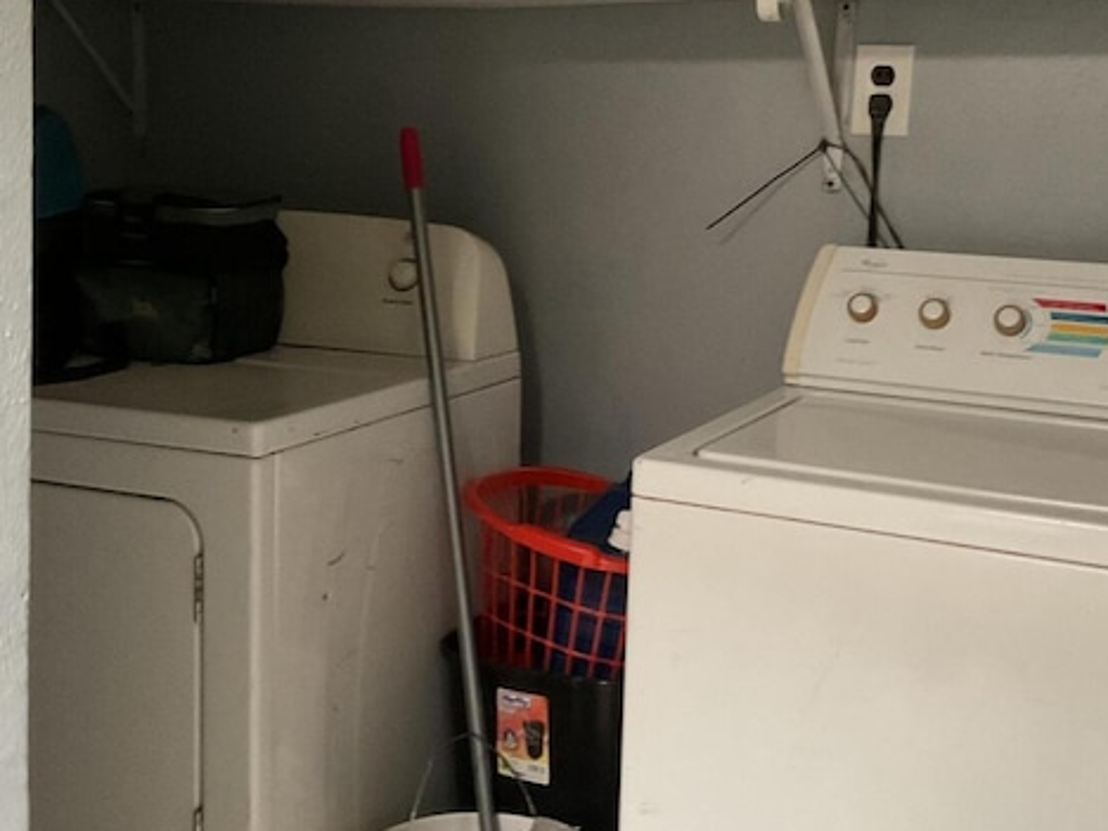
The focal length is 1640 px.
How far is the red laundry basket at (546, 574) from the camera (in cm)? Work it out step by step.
Opposite edges: (549, 467), (549, 674)
Real span ≈ 26.1 cm
Span in pixels = 674 - 467 = 207 px
Distance from the camera = focal length × real span / span in pixels = 1640 × 26.1 / 207 = 206.8 cm
